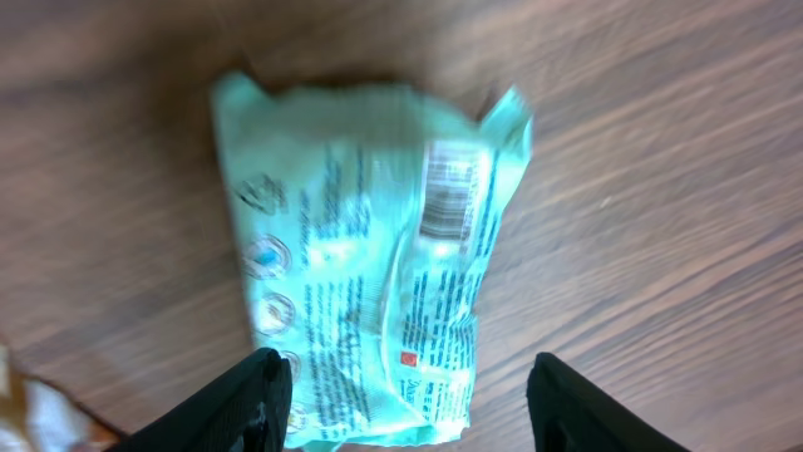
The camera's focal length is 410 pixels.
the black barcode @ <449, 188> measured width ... 13 mm
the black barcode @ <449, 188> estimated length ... 23 mm
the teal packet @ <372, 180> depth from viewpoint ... 100 mm
